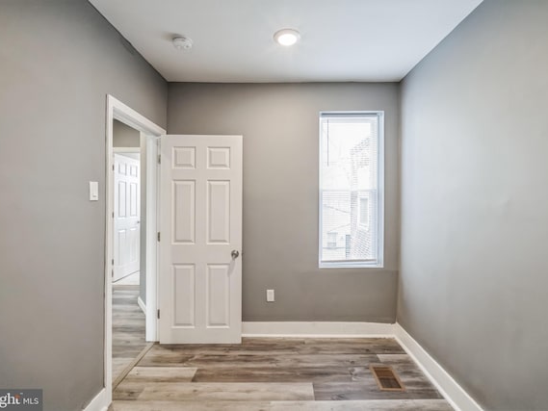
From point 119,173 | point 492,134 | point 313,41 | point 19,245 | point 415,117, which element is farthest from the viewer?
point 119,173

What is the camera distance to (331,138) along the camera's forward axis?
9.69 ft

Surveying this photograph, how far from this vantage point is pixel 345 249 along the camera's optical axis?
2.95 metres

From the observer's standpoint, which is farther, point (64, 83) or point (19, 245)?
point (64, 83)

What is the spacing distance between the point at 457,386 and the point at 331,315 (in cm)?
124

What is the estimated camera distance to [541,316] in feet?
4.09

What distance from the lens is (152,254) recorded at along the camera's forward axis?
2.82 m

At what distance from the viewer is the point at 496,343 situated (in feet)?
4.97

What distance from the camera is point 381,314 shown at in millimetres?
2868

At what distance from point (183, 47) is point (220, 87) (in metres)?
0.74

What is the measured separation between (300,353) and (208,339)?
92 cm

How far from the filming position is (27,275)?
4.39 feet

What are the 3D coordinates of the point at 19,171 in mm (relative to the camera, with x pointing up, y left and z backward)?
(154, 1154, -1297)

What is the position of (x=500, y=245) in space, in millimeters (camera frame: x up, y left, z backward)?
(-226, -1269, -1490)

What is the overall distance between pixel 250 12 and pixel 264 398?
2.64 metres

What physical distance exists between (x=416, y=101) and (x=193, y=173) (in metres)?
2.21

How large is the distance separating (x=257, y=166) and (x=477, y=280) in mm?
2086

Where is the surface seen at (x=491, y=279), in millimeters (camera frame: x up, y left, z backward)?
(-434, -1275, -1558)

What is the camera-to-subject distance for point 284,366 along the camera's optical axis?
2.35 meters

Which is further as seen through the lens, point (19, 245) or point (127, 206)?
point (127, 206)

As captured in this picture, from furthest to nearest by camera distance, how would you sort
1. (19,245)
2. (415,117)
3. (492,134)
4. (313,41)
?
1. (415,117)
2. (313,41)
3. (492,134)
4. (19,245)

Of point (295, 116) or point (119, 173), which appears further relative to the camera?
point (119, 173)

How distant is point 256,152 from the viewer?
2.90m
